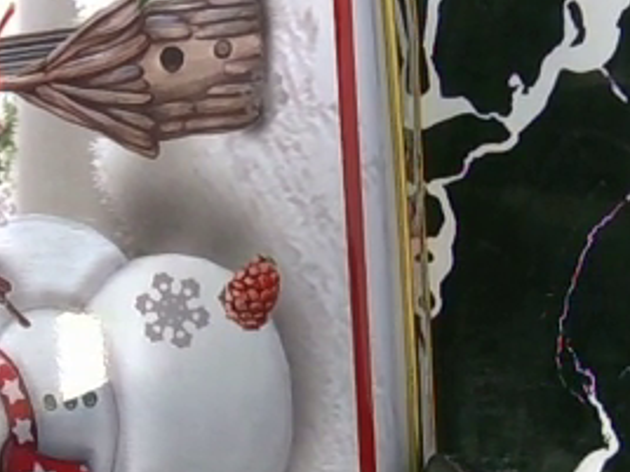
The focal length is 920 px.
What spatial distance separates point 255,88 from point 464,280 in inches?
2.99

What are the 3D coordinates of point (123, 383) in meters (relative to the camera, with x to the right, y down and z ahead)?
(-0.029, 0.022, 0.135)

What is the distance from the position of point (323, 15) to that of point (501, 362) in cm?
9.0

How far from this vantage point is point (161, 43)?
132mm

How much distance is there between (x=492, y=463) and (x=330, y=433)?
7.1 cm

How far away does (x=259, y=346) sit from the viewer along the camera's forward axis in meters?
0.131

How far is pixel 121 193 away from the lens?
0.134m

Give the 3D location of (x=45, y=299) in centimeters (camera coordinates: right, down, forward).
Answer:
(-4.1, 1.0, 13.7)

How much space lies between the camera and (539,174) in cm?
18.3

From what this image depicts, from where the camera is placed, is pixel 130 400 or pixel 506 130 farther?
pixel 506 130

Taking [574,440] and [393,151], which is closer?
[393,151]

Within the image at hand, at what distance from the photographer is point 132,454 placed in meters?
0.136

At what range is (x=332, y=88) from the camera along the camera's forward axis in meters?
0.127

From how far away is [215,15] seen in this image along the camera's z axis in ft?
0.425

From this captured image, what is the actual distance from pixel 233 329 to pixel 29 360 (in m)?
0.034

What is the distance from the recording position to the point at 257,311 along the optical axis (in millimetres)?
131

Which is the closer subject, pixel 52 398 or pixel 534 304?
pixel 52 398

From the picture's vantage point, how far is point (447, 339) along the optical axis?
7.48 inches

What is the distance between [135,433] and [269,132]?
4.9 centimetres

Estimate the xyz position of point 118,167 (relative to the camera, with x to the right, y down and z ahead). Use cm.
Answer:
(-2.9, -1.0, 13.4)
